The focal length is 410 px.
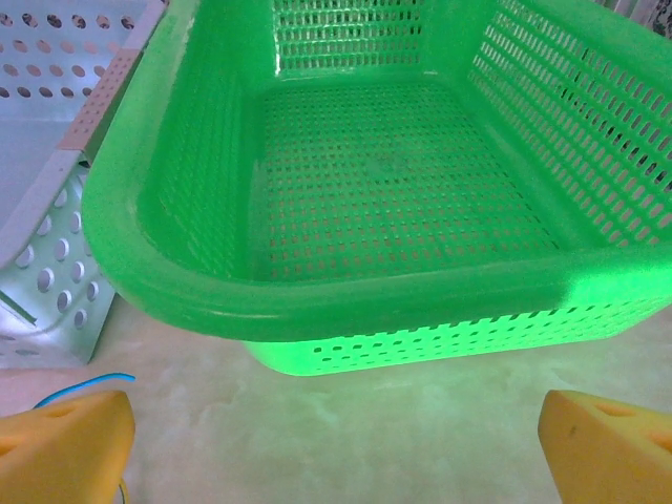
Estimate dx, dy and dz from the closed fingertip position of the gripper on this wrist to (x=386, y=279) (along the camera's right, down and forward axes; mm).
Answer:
(13, -29, 15)

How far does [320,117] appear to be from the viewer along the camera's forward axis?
0.34m

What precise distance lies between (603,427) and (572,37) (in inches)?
10.08

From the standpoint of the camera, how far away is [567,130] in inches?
9.85

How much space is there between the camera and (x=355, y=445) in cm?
16.7

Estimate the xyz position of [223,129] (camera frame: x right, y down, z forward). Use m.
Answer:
(-0.066, -0.074, 0.241)

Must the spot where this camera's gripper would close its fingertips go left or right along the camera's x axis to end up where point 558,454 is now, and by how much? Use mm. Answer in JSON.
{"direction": "right", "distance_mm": 47}

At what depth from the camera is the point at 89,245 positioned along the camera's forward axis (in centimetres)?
11.4

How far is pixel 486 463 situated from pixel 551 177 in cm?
18.1

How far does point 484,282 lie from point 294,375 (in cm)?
10.9

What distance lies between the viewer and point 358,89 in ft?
1.19

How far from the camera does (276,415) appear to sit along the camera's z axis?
0.17 metres

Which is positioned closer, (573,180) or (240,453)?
(240,453)

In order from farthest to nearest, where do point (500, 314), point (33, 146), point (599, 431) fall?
point (33, 146), point (500, 314), point (599, 431)

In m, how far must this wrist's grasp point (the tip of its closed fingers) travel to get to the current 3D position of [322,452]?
0.08

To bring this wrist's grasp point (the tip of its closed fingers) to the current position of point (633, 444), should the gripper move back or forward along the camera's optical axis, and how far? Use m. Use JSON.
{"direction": "back", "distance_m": 0.026}

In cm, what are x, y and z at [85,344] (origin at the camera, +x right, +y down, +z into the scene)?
(-11.5, 4.1, 18.8)

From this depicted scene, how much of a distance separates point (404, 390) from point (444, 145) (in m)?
0.20

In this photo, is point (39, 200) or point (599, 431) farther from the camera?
point (39, 200)

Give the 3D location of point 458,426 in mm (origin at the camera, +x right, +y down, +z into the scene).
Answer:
(51, 71, 172)

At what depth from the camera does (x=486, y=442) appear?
16.8cm

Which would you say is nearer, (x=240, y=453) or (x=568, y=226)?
(x=240, y=453)

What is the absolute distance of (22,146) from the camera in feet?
1.02

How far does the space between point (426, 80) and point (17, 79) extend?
0.31m

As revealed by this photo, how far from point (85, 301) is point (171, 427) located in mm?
69

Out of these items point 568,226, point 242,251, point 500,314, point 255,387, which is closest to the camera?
point 500,314

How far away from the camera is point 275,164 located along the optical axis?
289 mm
